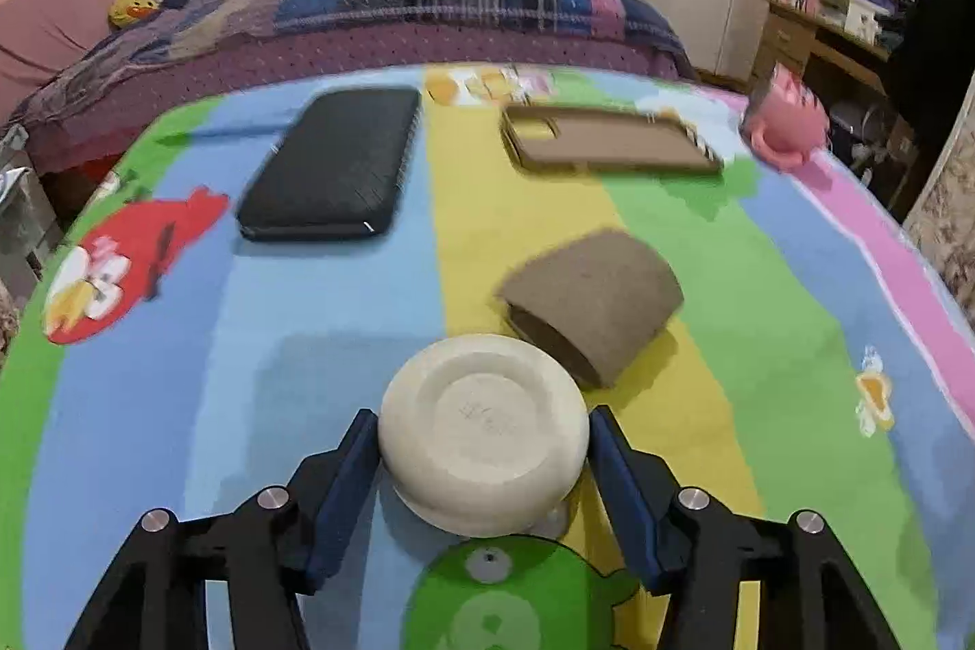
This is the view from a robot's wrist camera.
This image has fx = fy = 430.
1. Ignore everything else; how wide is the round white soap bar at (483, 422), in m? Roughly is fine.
I'd put it at 0.05 meters.
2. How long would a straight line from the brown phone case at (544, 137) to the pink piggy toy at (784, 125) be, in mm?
Somewhere around 221 millimeters.
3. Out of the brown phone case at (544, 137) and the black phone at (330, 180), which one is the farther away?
The more distant is the brown phone case.
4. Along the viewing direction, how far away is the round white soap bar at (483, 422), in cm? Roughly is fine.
Roughly 11 centimeters from the viewpoint.
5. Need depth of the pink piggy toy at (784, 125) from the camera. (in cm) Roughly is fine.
The pink piggy toy at (784, 125) sits about 26 centimeters away.
